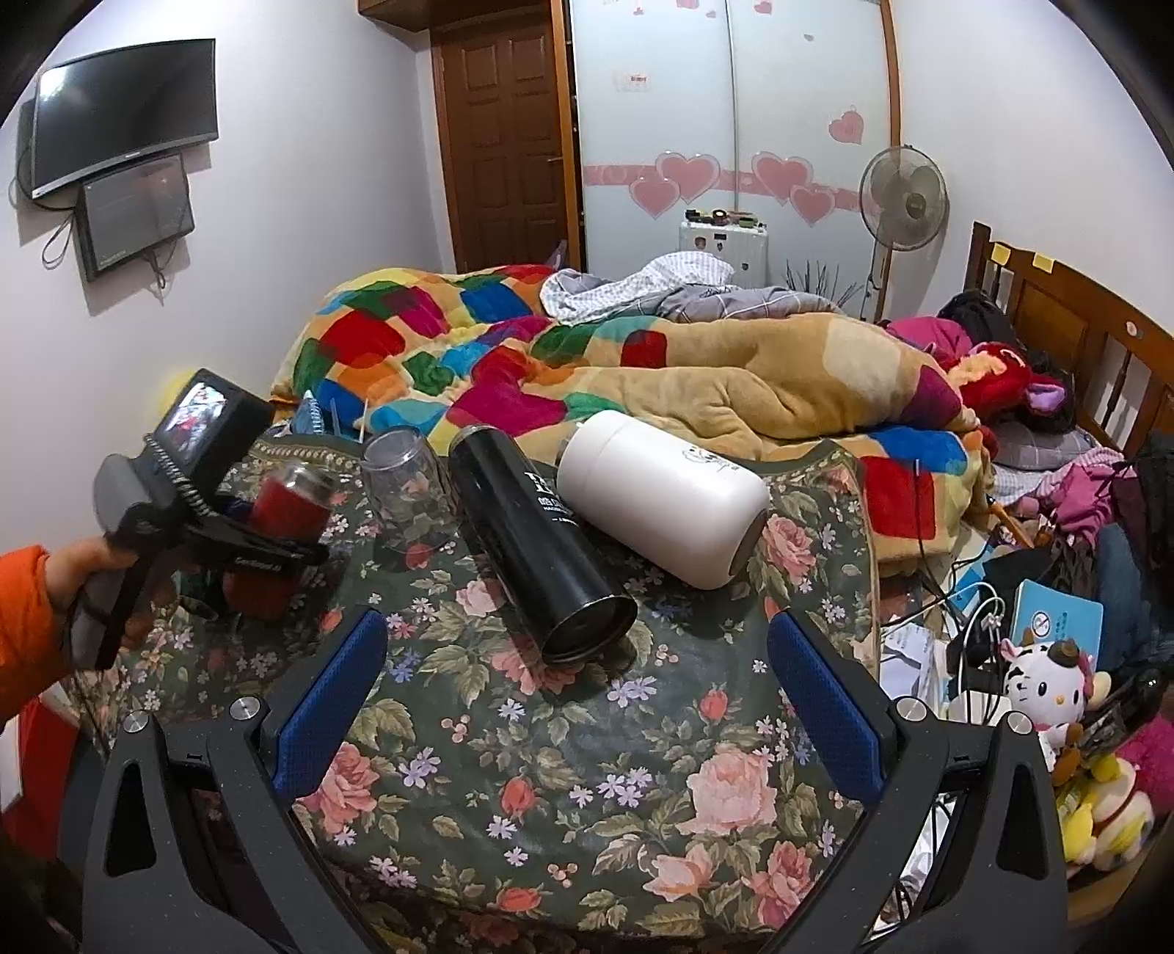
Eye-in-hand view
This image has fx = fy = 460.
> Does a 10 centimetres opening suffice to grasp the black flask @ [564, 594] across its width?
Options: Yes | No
Yes
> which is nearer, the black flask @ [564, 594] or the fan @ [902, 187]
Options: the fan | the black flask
the black flask
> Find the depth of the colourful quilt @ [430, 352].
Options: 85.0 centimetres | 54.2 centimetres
85.0 centimetres
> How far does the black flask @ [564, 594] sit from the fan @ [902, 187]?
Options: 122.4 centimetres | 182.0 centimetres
182.0 centimetres
